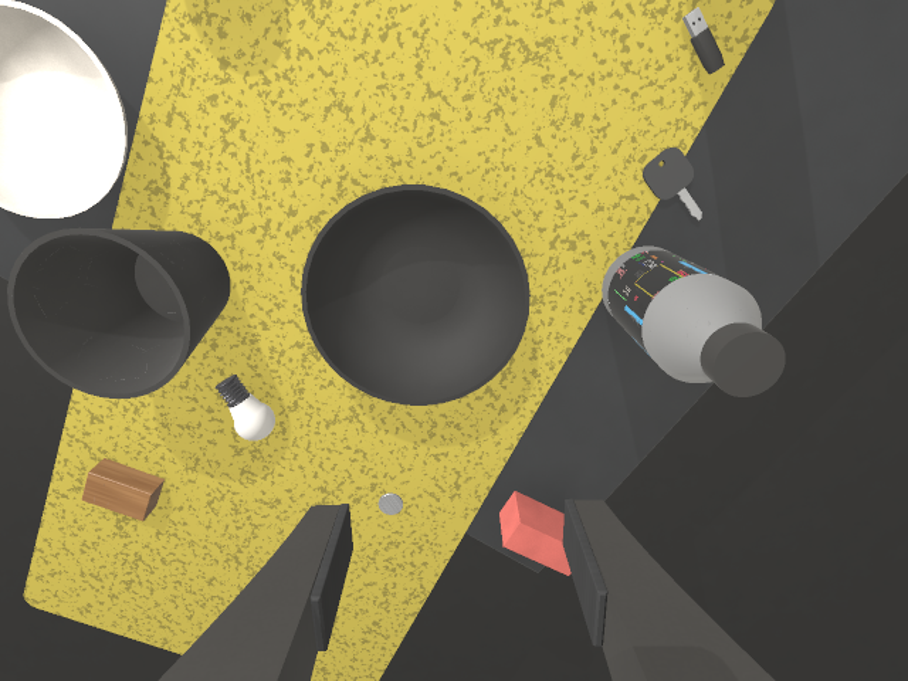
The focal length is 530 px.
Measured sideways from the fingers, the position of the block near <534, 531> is 5.8 cm right.
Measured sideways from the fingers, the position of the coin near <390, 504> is 4.8 cm left.
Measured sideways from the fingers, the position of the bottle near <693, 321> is 11.0 cm right.
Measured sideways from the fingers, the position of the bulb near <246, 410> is 14.1 cm left.
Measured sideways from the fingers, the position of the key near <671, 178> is 13.4 cm right.
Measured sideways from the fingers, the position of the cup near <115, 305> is 21.1 cm left.
